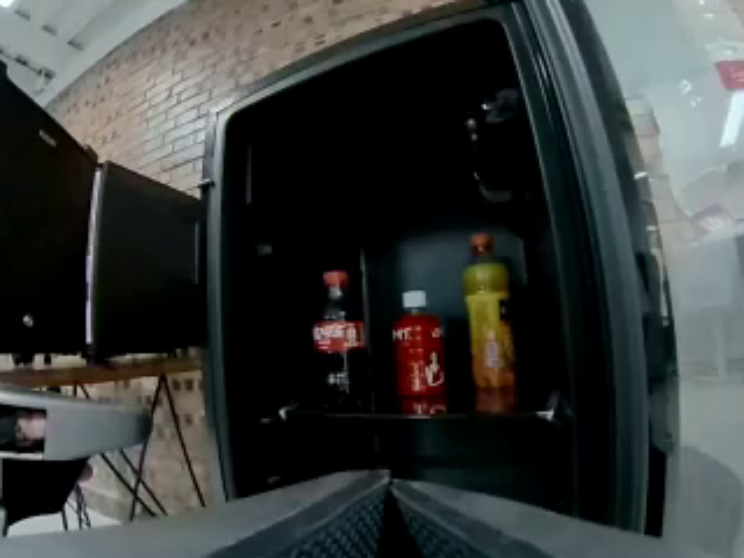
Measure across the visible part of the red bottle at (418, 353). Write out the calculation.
True span ≈ 16.4 cm
Opposite edges: (415, 291), (422, 414)
Span in the image = √((422 - 415)² + (414 - 291)²) = 123 px
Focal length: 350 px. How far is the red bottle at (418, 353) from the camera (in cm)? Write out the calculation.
Depth = focal length · true span / span in the image = 350 · 16.4 / 123 = 46.7 cm
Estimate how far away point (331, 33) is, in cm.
109.2
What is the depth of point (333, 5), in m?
1.103
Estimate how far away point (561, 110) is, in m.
0.181
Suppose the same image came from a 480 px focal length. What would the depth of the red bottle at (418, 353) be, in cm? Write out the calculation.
Depth = focal length · true span / span in the image = 480 · 16.4 / 123 = 64.0 cm
